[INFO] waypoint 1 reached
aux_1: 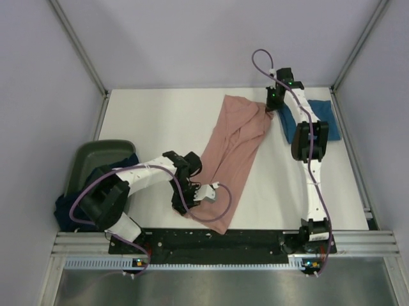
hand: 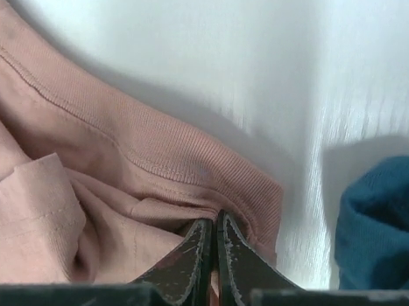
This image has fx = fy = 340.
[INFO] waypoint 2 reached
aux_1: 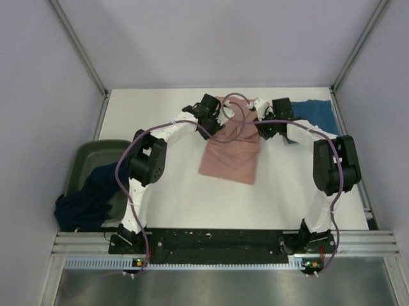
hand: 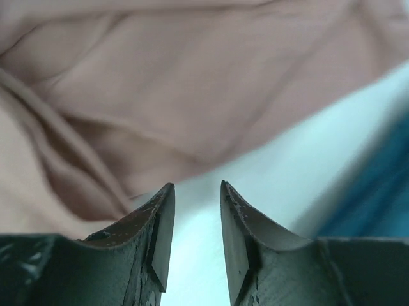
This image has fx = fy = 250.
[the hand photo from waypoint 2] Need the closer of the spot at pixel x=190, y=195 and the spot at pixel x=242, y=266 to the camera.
the spot at pixel x=242, y=266
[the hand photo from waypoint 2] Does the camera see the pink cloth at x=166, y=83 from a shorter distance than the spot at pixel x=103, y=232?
no
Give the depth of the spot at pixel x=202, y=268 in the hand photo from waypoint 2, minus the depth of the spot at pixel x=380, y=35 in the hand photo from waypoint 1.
8.6 cm
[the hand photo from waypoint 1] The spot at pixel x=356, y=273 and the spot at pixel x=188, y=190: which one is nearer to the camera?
the spot at pixel x=356, y=273
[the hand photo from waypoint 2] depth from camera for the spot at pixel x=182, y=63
17.8 cm
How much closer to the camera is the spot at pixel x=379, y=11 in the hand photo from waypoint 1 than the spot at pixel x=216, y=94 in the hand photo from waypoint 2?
7.0 cm
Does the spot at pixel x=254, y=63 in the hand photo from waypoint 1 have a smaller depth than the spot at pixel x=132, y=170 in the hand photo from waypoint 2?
yes
